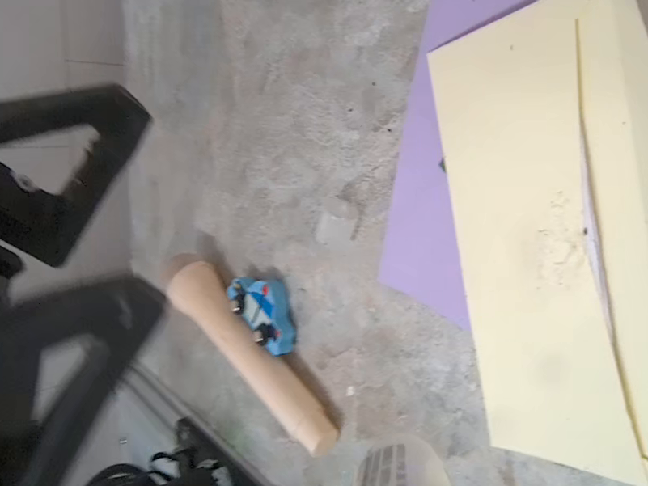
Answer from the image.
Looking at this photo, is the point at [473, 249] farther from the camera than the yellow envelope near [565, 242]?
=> Yes
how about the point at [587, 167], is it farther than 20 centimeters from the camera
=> Yes
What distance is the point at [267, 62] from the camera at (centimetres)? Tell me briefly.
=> Estimated at 44.5 centimeters.
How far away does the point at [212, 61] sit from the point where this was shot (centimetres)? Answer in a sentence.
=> The point at [212, 61] sits about 51.3 centimeters away.
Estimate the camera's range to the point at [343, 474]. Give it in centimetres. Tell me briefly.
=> Roughly 43.6 centimeters from the viewpoint.
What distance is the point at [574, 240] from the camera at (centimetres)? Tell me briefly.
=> Somewhere near 24.8 centimeters.
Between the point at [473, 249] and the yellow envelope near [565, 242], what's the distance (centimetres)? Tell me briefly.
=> Straight line: 5.9 centimeters.
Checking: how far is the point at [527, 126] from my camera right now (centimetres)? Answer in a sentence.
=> It's 26.1 centimeters away.
